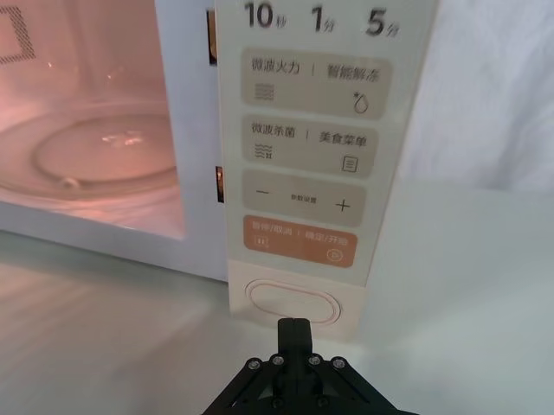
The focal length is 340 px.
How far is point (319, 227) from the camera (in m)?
0.17
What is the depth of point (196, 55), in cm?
14.3
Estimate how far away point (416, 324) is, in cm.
24.5
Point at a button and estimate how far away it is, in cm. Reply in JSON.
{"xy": [278, 298], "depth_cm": 20.4}
